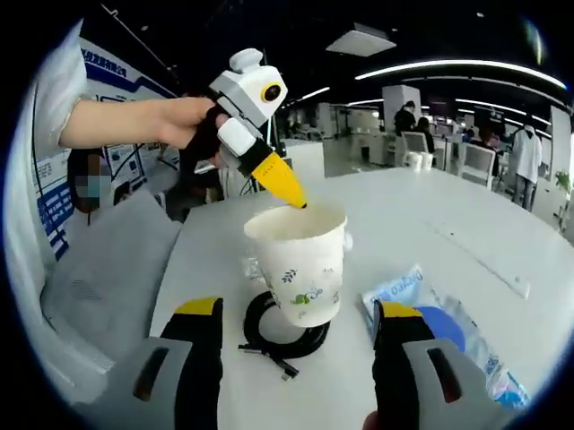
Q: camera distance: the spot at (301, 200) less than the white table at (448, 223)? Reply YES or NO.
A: YES
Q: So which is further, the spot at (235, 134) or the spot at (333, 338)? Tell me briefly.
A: The spot at (333, 338) is more distant.
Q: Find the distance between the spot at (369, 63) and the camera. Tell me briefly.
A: 308.6 cm.
